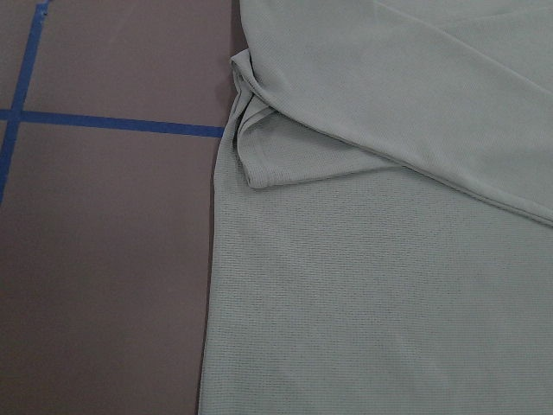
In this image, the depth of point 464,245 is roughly 345 mm.
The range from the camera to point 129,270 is 309 mm.
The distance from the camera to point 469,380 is 314 mm.
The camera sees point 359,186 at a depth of 348 mm.
